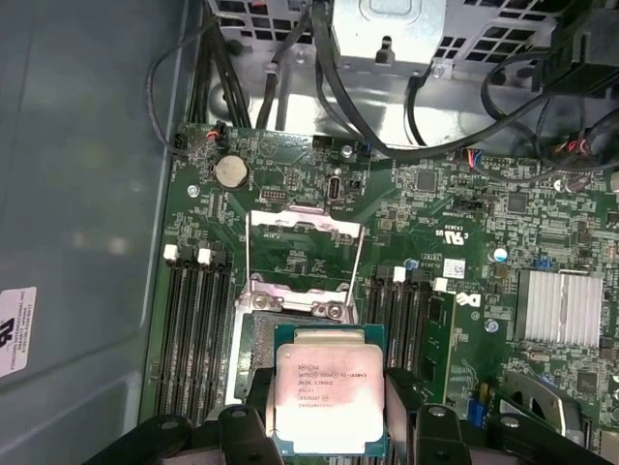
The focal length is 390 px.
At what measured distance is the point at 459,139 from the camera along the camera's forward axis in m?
0.256

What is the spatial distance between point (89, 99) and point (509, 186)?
235 mm

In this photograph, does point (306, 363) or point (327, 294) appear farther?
point (327, 294)

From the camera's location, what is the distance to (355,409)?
0.151 meters

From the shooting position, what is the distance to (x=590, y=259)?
0.237 m

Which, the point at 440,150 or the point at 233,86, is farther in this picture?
the point at 233,86

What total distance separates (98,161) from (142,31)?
77mm

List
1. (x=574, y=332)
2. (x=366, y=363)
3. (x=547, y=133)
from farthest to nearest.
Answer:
1. (x=547, y=133)
2. (x=574, y=332)
3. (x=366, y=363)

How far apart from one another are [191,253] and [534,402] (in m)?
0.197

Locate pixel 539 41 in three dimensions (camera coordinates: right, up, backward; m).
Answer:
(0.136, 0.114, -0.222)

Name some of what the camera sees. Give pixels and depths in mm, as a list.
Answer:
- green motherboard [454,207]: 241 mm
- thin grey metal cpu cover [305,218]: 239 mm

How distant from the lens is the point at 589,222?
238 millimetres

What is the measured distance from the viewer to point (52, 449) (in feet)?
0.537

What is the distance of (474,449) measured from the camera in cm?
10.4

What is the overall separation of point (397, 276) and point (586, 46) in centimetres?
14.0

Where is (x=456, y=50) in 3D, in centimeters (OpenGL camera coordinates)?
(9.5, 11.8, -24.2)

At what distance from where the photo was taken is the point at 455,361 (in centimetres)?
23.5

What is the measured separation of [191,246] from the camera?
0.738 ft
